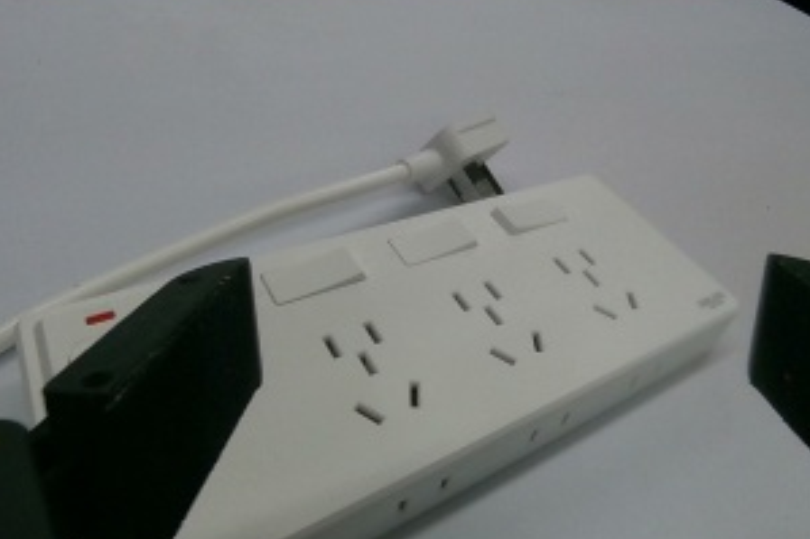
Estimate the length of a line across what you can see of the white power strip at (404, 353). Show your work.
Physical size ≈ 8.8 cm
Edges: (341, 235), (472, 481)
Size in the image = sqrt((472 - 341)^2 + (481 - 235)^2) = 279 px
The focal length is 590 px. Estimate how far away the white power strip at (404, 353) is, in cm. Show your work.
Distance from the camera = focal length * physical size / size in the image = 590 * 8.8 / 279 = 18.6 cm
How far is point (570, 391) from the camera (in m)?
0.171
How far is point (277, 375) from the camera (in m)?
0.156
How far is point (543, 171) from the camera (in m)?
0.298
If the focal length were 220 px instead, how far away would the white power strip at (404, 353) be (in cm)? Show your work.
Distance from the camera = focal length * physical size / size in the image = 220 * 8.8 / 279 = 6.9 cm
